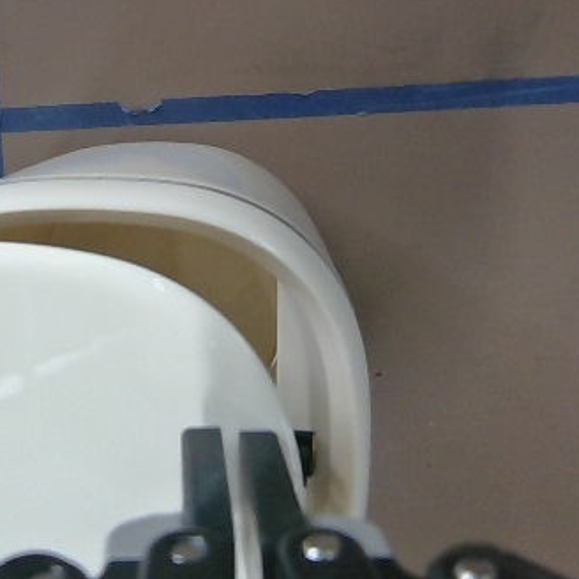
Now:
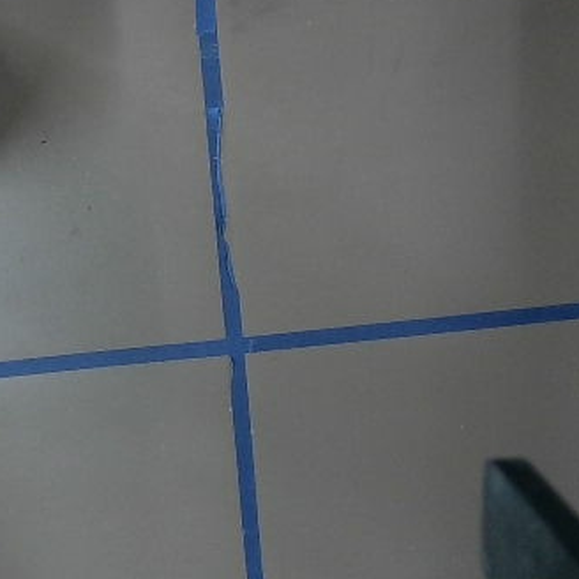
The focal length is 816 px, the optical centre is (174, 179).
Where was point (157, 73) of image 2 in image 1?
[548, 299]
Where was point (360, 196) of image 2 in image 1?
out of view
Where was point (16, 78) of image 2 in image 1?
[352, 291]
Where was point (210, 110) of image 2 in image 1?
out of view
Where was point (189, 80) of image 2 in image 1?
out of view
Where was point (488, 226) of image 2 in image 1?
out of view
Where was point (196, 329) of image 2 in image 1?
out of view
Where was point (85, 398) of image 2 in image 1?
out of view
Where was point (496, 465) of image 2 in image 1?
on the gripper
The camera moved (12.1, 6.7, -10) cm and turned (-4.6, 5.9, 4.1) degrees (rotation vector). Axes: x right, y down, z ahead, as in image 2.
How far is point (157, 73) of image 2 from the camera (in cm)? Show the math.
In image 1: (548, 299)
Lens distortion: small
Corrected for the turn = (548, 299) rotated by (4.6, -5.9, -4.1) degrees = (453, 206)
Disparity in x = 453 - 157 = 296 px
Pixels from centre = 453 - 174 = 279 px
Depth = (focal length * move right - pixels from centre * move ahead) / disparity = (816 * 12.1 - 279 * (-10)) / 296 = (9873.6 - (-2790)) / 296 = 12663.6 / 296 = 42.8 cm
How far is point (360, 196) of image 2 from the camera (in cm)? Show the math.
In image 1: out of view, so can't triangulate
Depth by eye ≈ 44.5 cm
